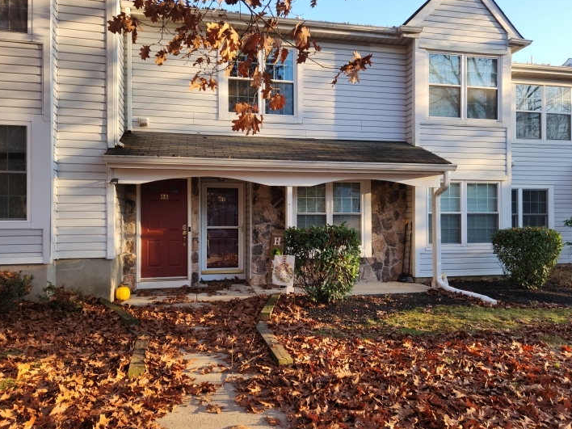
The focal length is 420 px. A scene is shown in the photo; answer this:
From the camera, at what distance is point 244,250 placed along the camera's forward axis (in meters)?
9.81

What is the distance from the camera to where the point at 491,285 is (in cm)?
942

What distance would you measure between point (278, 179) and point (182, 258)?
2.93m

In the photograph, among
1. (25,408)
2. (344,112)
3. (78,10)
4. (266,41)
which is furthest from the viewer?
(344,112)

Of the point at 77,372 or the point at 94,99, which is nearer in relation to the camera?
the point at 77,372

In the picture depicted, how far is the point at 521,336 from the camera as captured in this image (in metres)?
5.76

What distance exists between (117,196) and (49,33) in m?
2.98

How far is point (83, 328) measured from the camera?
18.7 feet

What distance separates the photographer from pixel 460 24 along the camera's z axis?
1004cm

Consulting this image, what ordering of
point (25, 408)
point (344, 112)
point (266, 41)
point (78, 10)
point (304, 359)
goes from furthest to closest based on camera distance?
point (344, 112) > point (78, 10) > point (304, 359) > point (266, 41) > point (25, 408)

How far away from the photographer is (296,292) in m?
8.53

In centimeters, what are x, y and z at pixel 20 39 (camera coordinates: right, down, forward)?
(-434, -285, 676)

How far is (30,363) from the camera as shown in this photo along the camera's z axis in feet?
14.0

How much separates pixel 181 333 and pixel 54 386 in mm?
2099

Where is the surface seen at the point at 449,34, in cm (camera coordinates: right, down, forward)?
(387, -426, 995)

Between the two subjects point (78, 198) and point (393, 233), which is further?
point (393, 233)

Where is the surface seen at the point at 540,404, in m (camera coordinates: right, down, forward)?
(2.17, 1.63, 3.64)

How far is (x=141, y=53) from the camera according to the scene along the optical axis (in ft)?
16.8

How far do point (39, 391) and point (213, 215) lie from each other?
6296mm

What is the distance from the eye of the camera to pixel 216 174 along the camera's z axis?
7.88m

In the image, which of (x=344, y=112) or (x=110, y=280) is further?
(x=344, y=112)

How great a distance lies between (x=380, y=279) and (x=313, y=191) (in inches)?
102

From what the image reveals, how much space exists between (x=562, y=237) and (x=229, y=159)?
957cm
